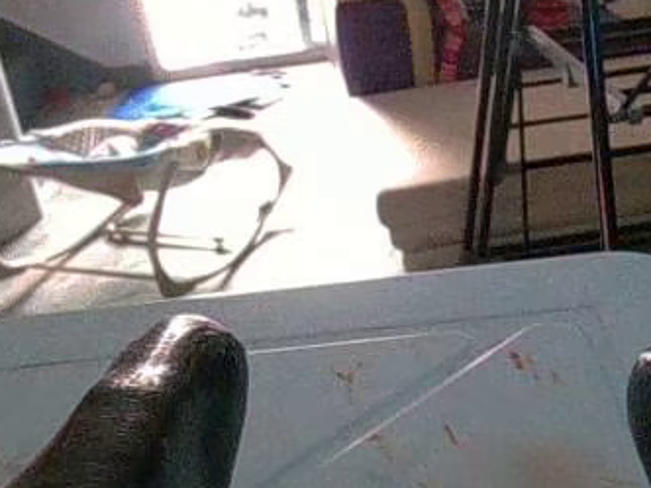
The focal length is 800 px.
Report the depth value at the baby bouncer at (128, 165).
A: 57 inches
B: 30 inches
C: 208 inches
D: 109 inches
A: 57 inches
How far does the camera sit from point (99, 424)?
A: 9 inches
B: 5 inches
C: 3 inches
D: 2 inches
C: 3 inches
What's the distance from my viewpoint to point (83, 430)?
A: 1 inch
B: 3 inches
B: 3 inches
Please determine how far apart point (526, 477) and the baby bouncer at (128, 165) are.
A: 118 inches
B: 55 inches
B: 55 inches
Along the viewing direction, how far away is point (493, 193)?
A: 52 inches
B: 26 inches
A: 52 inches
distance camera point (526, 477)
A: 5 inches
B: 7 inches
A: 5 inches
